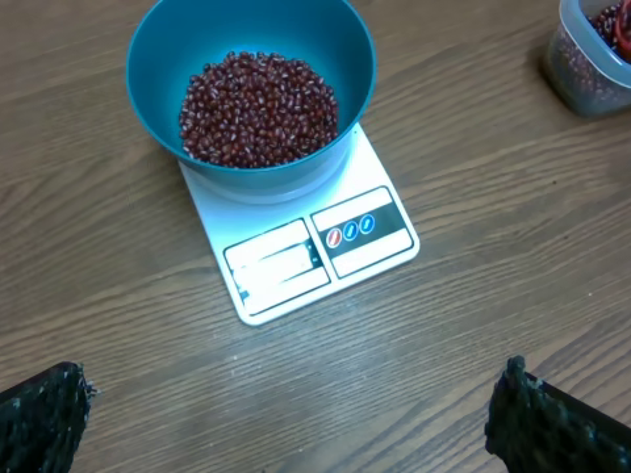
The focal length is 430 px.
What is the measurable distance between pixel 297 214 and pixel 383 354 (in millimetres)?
125

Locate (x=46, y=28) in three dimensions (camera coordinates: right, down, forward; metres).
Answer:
(-0.266, -0.206, 0.407)

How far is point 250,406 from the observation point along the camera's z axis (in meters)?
0.307

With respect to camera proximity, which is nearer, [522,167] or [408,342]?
[408,342]

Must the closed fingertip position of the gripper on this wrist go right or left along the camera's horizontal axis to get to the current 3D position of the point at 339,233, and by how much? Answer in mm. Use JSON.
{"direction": "right", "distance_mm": 24}

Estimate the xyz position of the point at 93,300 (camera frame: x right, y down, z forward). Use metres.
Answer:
(-0.173, 0.050, 0.324)

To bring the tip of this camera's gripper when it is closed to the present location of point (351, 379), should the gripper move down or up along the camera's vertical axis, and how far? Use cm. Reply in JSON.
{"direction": "down", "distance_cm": 7.2}

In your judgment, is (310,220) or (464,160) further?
(464,160)

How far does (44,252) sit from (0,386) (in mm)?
104

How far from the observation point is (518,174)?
1.261ft

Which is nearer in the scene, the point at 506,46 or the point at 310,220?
the point at 310,220

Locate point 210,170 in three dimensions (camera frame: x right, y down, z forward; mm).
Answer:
(-64, -41, 260)

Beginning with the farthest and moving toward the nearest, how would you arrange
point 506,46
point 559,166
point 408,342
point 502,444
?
point 506,46
point 559,166
point 408,342
point 502,444

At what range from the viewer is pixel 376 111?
39.7 cm

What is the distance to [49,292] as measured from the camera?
324mm

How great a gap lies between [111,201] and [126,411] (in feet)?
0.552

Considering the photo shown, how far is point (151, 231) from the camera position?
345 mm

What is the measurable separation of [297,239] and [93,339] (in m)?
0.172

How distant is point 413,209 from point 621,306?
0.181m

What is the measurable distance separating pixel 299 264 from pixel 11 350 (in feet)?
0.743

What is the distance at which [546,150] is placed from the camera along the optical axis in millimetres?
394

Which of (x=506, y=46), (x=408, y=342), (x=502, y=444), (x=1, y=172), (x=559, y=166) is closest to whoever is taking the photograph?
(x=502, y=444)

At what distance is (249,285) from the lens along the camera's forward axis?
1.045ft

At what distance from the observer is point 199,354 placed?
0.317 meters

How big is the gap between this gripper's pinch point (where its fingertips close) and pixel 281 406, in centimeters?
23.3

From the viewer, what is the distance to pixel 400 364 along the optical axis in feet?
1.063

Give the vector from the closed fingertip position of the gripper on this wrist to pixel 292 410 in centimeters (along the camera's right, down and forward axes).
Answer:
(-1.1, 9.2, 21.4)
